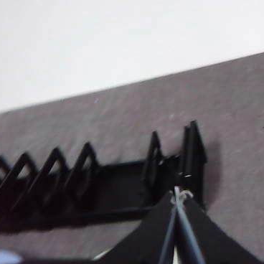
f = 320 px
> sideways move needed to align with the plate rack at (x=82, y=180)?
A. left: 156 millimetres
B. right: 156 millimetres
A
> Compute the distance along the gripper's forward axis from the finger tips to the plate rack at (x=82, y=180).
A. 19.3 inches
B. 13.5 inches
B
